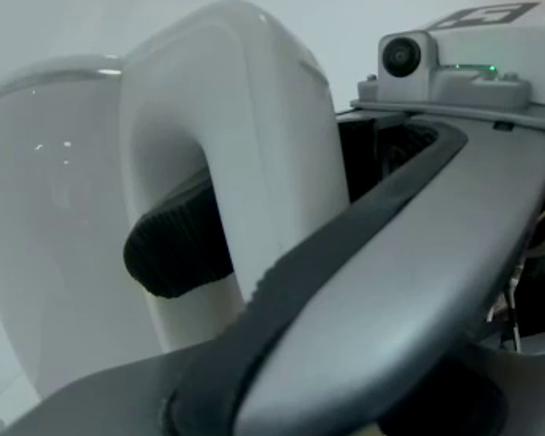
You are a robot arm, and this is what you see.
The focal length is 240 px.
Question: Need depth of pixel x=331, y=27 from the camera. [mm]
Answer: The range from the camera to pixel x=331, y=27 is 879 mm.

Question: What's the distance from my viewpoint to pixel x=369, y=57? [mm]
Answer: The z-distance from the camera to pixel x=369, y=57 is 898 mm.

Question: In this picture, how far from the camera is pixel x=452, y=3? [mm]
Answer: Along the camera's viewing axis, pixel x=452, y=3 is 860 mm out.

